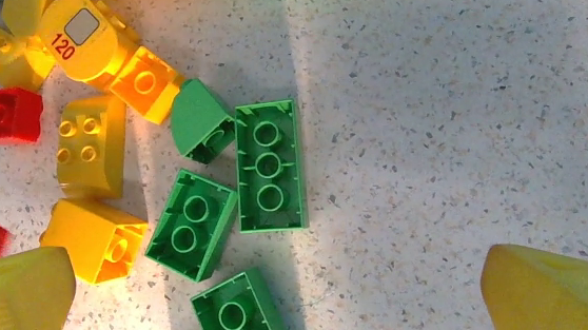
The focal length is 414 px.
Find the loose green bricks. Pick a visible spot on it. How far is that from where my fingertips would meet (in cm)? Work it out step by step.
Where the fingertips would meet: pixel (276, 268), depth ≈ 9.3 cm
Loose green bricks: pixel (271, 165), depth ≈ 21.5 cm
Forward = object depth - fingertip depth = 21.5 - 9.3 = 12.2 cm
Right of the fingertips ≈ -0.1 cm
Down from the fingertips ≈ -0.9 cm
Total distance = √(forward² + right² + down²) = √(12.2² + (-0.1)² + (-0.9)²) = 12.2 cm
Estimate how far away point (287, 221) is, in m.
0.21
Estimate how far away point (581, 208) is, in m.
0.19
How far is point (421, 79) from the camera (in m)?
0.22
